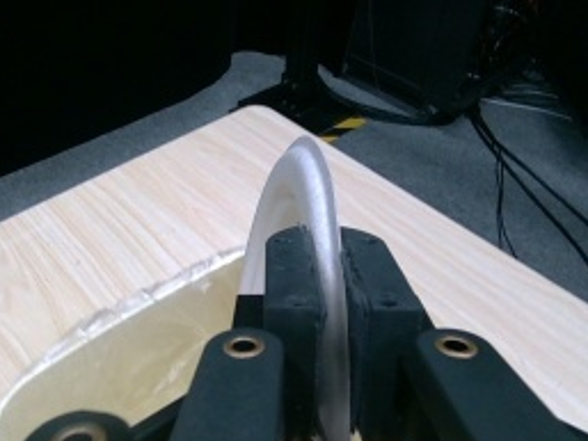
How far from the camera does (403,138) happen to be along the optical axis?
1714 millimetres

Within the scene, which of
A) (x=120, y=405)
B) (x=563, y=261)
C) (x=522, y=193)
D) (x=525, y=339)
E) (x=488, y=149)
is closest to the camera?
(x=120, y=405)

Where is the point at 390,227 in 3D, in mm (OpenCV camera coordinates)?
(93, 7, 490)

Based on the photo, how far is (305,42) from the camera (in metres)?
1.547

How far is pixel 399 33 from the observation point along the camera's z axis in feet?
5.521

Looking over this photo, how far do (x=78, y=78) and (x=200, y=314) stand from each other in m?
1.104

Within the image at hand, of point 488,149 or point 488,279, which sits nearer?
point 488,279

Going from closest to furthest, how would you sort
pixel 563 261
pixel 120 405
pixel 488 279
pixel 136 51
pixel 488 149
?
pixel 120 405
pixel 488 279
pixel 136 51
pixel 563 261
pixel 488 149

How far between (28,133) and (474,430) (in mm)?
1299

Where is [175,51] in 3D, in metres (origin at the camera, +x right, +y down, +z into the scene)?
(-0.324, -0.459, 1.351)

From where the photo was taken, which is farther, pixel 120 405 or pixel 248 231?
pixel 248 231

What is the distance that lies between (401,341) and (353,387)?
0.49 inches

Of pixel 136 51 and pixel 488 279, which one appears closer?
pixel 488 279

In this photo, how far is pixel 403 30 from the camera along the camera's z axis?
65.75 inches

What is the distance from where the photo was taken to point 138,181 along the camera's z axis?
50.6 cm

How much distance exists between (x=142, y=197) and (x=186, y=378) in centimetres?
26.2

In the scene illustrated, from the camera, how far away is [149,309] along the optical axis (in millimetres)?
231

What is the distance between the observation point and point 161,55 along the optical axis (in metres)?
1.322

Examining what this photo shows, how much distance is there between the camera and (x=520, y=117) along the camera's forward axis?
1.865m

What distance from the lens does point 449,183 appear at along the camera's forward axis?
156.1 centimetres

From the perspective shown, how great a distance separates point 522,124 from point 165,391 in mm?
1860

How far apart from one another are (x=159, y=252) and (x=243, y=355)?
0.389 meters

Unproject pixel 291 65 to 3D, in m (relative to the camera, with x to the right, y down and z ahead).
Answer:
(-0.009, -0.501, 1.619)
